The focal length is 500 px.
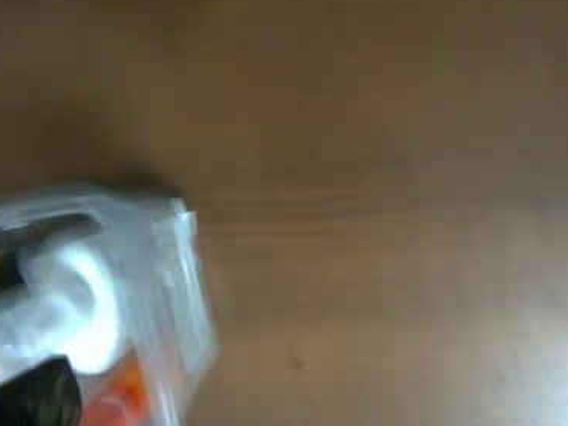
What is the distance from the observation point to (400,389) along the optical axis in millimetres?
310

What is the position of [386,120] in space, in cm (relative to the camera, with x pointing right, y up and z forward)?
(6.0, 5.4, 28.7)

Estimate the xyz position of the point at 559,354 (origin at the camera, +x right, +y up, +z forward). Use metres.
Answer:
(0.166, -0.085, 0.289)

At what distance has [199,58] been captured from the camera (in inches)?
11.90

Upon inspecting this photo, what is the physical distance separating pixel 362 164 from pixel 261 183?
0.06 metres

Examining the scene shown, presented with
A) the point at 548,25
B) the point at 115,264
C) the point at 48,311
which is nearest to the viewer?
the point at 48,311

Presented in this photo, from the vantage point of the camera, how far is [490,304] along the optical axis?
11.49 inches

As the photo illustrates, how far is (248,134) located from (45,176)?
13.9cm

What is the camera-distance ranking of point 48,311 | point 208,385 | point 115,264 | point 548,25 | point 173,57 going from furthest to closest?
point 208,385
point 173,57
point 548,25
point 115,264
point 48,311

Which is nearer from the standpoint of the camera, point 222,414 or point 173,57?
point 173,57

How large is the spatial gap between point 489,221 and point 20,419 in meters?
0.27

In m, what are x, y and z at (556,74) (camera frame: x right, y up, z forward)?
(0.153, 0.078, 0.267)

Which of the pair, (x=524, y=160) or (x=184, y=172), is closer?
(x=524, y=160)

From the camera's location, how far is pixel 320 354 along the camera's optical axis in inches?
12.42

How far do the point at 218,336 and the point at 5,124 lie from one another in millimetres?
194

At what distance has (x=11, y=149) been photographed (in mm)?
333

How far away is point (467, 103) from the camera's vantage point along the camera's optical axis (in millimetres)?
278

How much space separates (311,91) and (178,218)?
0.11 m

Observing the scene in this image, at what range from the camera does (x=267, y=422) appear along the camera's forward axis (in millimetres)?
329

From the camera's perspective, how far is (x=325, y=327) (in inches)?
12.30

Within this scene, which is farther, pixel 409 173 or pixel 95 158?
pixel 95 158

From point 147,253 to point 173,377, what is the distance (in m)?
0.06

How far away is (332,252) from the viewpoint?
0.30 meters
